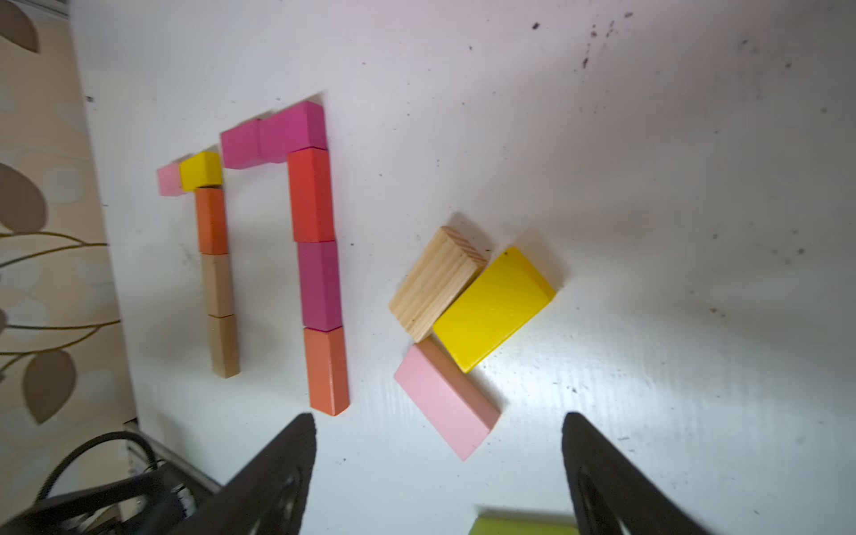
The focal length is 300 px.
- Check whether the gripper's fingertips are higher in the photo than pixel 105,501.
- yes
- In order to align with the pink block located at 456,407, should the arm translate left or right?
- right
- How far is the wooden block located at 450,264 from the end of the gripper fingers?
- 8.1 centimeters
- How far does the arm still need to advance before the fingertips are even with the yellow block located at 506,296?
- 5.9 centimeters
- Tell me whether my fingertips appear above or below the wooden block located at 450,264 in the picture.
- below
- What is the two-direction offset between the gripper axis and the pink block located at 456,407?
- right by 1.2 centimeters; down by 5.2 centimeters
